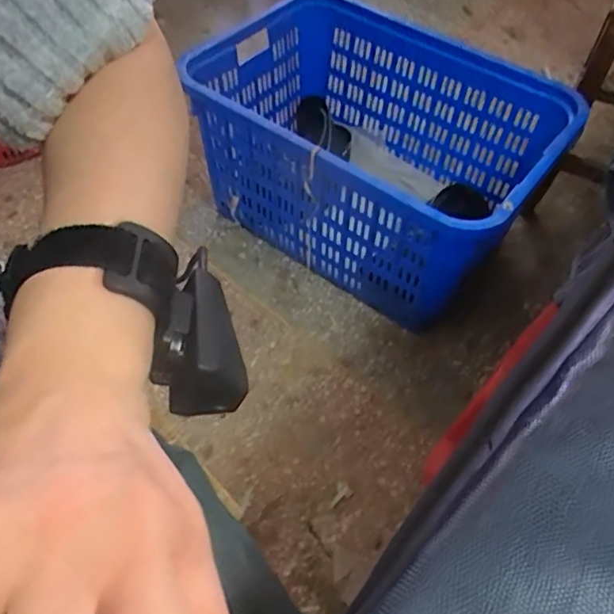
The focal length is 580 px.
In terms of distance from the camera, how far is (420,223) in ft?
2.912

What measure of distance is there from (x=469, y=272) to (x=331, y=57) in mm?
563

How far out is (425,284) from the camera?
1.107m

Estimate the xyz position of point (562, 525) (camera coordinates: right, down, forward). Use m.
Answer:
(0.092, 0.079, 0.212)

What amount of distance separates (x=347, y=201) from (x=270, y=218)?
23.8 cm

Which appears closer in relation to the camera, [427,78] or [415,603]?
[415,603]

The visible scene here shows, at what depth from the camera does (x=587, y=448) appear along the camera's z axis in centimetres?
22.8

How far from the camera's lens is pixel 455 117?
1.177 meters

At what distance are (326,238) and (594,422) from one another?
2.843 feet

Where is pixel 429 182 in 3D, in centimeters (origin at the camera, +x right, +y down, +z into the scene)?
(27.5, -27.8, 130.4)

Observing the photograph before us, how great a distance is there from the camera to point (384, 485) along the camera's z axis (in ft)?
3.173

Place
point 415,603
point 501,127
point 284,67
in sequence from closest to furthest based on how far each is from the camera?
point 415,603
point 501,127
point 284,67

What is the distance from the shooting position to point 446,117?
1.186m

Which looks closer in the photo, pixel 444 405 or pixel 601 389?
pixel 601 389

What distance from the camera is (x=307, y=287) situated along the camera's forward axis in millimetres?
1199

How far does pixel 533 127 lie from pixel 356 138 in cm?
41.6

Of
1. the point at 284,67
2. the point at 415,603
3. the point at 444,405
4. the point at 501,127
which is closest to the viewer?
the point at 415,603

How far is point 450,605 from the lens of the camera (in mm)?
198

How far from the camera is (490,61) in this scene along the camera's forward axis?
1062mm

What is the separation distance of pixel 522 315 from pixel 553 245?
25.1cm

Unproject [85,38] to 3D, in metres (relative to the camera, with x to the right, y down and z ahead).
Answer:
(-0.098, -0.119, 0.257)

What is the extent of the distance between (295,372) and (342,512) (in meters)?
0.273
